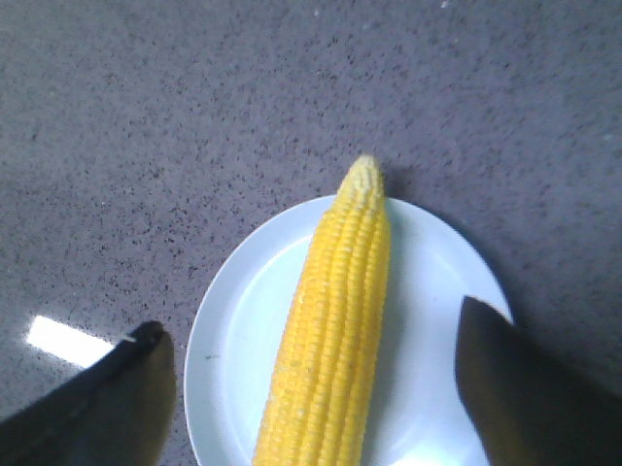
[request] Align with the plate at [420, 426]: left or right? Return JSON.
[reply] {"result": "right"}
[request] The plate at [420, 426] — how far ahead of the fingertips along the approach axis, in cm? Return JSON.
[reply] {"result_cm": 8.6}
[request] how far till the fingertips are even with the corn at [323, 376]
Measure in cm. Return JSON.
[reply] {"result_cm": 8.0}
